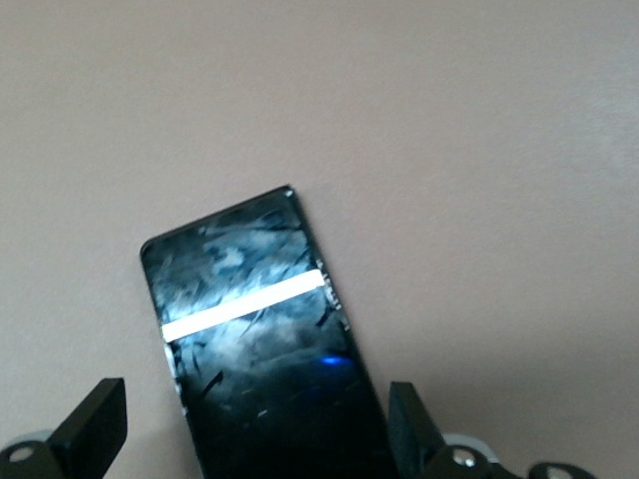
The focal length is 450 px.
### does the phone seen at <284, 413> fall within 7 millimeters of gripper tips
no

